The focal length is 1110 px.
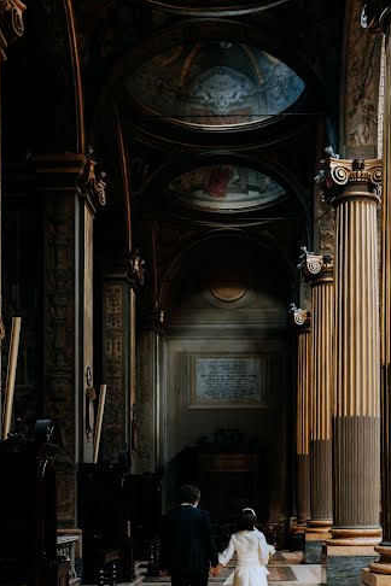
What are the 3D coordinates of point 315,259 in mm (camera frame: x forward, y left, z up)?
(20729, -2245, 621)

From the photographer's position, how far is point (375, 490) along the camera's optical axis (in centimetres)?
1414

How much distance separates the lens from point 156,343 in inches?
1206

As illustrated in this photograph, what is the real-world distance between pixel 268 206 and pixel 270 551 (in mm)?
19614

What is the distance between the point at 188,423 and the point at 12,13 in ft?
73.1

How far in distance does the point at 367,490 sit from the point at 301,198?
38.7ft

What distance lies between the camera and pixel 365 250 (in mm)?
14696

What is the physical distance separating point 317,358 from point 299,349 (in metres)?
6.52

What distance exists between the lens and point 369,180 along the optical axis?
15.0 metres

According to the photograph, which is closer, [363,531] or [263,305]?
[363,531]

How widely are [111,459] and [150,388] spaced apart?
25.4 ft

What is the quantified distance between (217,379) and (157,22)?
15820 millimetres

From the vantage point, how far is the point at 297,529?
1015 inches

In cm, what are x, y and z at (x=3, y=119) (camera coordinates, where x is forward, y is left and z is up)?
(1727, 298, 268)

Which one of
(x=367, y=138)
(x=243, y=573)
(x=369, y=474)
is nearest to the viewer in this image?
(x=243, y=573)

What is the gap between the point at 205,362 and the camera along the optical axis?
32701mm

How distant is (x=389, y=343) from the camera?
941 cm

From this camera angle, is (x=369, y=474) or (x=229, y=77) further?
(x=229, y=77)

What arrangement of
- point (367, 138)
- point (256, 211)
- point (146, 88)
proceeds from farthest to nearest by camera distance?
point (256, 211), point (146, 88), point (367, 138)

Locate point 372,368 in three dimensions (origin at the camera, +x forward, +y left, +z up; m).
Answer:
(14.36, -2.29, -0.98)

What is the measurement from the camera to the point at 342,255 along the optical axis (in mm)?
14863

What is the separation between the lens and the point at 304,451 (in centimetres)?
2561

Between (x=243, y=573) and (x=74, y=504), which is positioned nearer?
(x=243, y=573)
